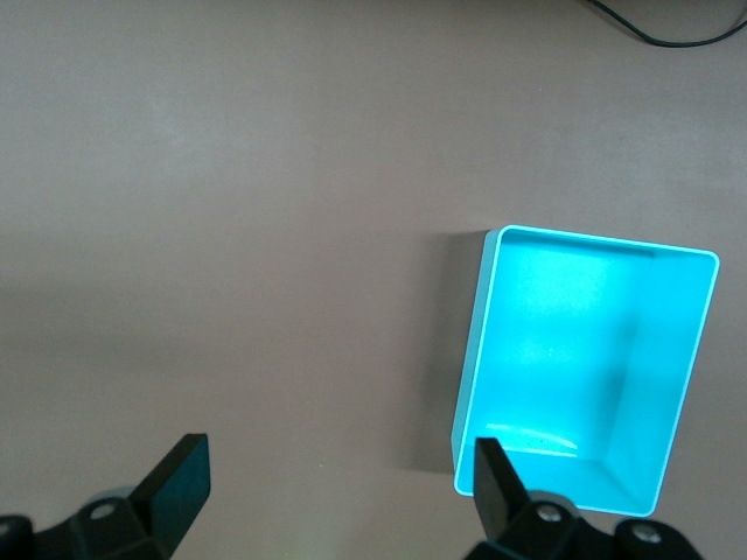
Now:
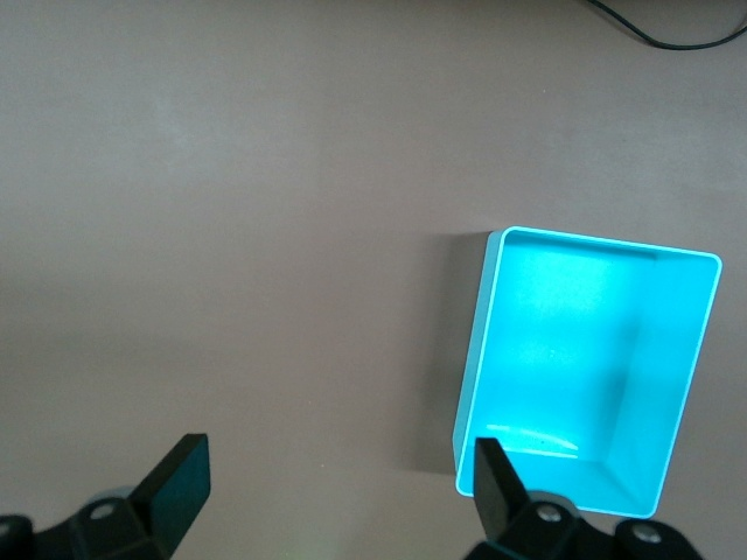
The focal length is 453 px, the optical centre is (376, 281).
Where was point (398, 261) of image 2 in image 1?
[396, 261]
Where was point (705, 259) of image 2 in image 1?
[703, 257]
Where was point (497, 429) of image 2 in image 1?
[497, 429]
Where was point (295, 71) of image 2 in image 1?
[292, 71]
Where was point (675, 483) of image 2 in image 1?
[674, 481]
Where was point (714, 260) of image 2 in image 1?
[712, 258]
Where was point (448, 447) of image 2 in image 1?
[447, 446]
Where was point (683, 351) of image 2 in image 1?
[681, 349]
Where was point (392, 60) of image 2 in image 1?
[388, 59]
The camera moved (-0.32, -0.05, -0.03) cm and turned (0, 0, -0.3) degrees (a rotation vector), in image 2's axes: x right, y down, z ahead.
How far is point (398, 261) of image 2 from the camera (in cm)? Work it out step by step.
In image 1: (396, 261)
Lens distortion: small
Without the rotation = (396, 261) rotated by (0, 0, 0.3) degrees = (396, 261)
Disparity in x = 396 − 398 = -2 px, too small to triangulate
Depth by eye ≈ 58.6 cm
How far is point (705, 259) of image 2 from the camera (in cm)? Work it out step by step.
In image 1: (703, 257)
Lens distortion: small
Without the rotation = (703, 257) rotated by (0, 0, 0.3) degrees = (703, 259)
Disparity in x = 703 − 705 = -2 px, too small to triangulate
Depth by eye ≈ 49.1 cm
